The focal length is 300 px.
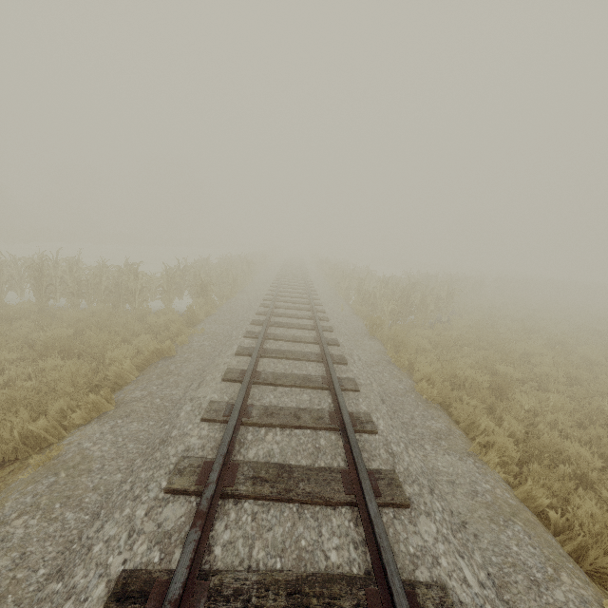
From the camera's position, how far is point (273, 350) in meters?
7.02

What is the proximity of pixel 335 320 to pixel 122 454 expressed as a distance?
7874 mm

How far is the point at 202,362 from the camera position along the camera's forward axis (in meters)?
6.46

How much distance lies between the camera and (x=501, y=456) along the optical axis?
183 inches

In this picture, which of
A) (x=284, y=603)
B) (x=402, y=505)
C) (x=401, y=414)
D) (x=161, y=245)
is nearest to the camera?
(x=284, y=603)

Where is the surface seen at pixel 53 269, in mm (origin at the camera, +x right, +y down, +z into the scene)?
(-9347, -1295, 11352)

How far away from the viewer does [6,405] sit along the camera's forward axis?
4344mm

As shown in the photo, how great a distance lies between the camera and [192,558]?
223cm

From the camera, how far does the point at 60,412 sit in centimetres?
476

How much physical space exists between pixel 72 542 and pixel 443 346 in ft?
31.6

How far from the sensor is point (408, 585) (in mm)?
2367

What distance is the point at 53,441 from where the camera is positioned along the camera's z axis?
4.17 meters

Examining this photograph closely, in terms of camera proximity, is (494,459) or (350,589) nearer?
(350,589)

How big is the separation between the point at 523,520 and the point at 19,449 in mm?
6286

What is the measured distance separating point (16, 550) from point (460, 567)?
3731 millimetres

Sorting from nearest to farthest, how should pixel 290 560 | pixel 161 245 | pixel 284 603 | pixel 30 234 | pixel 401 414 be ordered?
1. pixel 284 603
2. pixel 290 560
3. pixel 401 414
4. pixel 30 234
5. pixel 161 245

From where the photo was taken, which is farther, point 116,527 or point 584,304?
point 584,304

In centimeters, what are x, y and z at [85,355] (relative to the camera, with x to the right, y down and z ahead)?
(-494, 117, 688)

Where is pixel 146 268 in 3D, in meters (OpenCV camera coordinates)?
(-14.04, -3.18, 27.16)

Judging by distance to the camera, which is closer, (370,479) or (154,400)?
(370,479)
